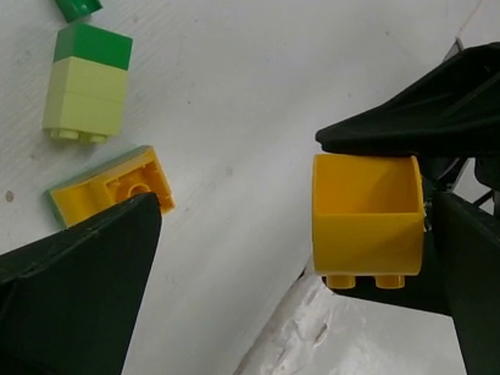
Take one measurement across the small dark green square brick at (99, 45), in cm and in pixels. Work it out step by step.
Real size ≈ 4.0 cm
Endpoints: (57, 41), (131, 49)
Size in the image = sqrt((131 - 57)^2 + (49 - 41)^2) = 74 px
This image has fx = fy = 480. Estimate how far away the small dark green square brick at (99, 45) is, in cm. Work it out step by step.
Depth = focal length * real size / size in the image = 480 * 4.0 / 74 = 25.9 cm
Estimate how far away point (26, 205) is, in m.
0.263
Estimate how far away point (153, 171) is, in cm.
26.3
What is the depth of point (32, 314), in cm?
8.5
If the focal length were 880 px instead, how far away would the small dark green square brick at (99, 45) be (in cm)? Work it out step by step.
Depth = focal length * real size / size in the image = 880 * 4.0 / 74 = 47.6 cm
